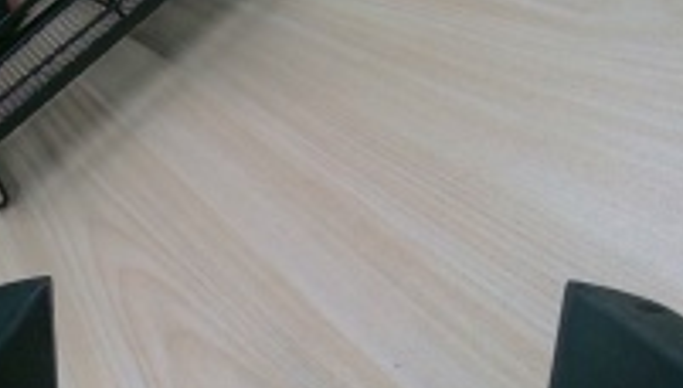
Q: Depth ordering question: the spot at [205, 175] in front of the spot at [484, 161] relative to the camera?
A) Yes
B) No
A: B
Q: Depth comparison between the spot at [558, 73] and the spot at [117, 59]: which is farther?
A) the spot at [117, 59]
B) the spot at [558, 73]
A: A
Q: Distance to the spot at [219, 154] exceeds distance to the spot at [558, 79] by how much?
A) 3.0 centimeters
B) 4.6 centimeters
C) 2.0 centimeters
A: B
